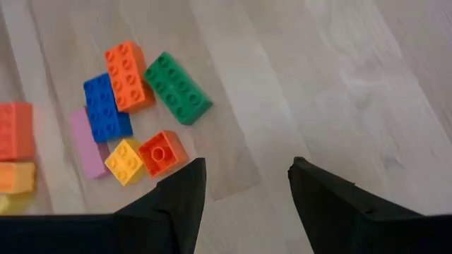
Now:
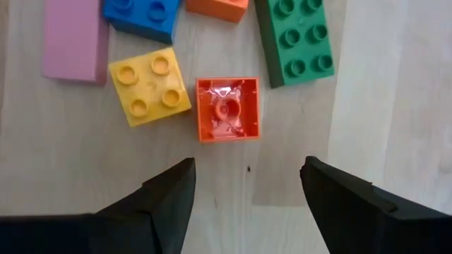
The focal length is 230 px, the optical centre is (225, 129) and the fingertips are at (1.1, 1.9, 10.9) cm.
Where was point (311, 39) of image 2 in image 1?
[182, 91]
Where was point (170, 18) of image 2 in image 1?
[117, 127]
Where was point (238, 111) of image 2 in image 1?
[161, 152]
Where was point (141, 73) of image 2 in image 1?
[116, 158]
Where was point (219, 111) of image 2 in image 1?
[154, 158]
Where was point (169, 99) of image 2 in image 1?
[131, 164]
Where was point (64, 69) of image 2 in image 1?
[93, 173]
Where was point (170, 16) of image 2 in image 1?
[117, 126]
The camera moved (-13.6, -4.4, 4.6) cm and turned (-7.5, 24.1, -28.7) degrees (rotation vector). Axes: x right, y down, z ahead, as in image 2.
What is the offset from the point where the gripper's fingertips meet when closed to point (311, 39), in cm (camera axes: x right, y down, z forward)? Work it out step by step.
In image 1: (182, 91)
Lens distortion: small
Without the rotation = (182, 91) rotated by (7.5, -24.1, 28.7) degrees = (106, 4)
Shift in x = 106 - 311 = -205 px
Pixels from centre = 106 - 225 = -119 px
Depth = (focal length * move right - pixels from centre * move ahead) / shift = (230 * (-13.6) - (-119) * 4.6) / (-205) = (-3128 - (-547.4)) / (-205) = -2580.6 / (-205) = 12.6 cm
Right of the camera = (x - centre x) * depth / focal length = (311 - 225) * 12.6 / 230 = 4.7 cm
Down from the camera = (y - centre y) * depth / focal length = (39 - 129) * 12.6 / 230 = -4.9 cm
Offset = (right, down, depth) - fingertips = (4.7, -4.9, 12.6) - (1.1, 1.9, 10.9) = (3.6, -6.8, 1.7) cm
If I closed now, would that point be between the fingertips? no
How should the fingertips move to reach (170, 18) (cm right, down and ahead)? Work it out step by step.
In image 1: (117, 127)
Lens distortion: small
Without the rotation = (117, 127) rotated by (7.5, -24.1, 28.7) degrees = (-11, -13)
Shift in x = -11 - 170 = -181 px
Pixels from centre = -11 - 225 = -236 px
Depth = (focal length * move right - pixels from centre * move ahead) / shift = (230 * (-13.6) - (-236) * 4.6) / (-181) = (-3128 - (-1085.6)) / (-181) = -2042.4 / (-181) = 11.3 cm
Right of the camera = (x - centre x) * depth / focal length = (170 - 225) * 11.3 / 230 = -2.7 cm
Down from the camera = (y - centre y) * depth / focal length = (18 - 129) * 11.3 / 230 = -5.5 cm
Offset = (right, down, depth) - fingertips = (-2.7, -5.5, 11.3) - (1.1, 1.9, 10.9) = (-3.8, -7.4, 0.4) cm
If I closed now, would that point be between the fingertips? no
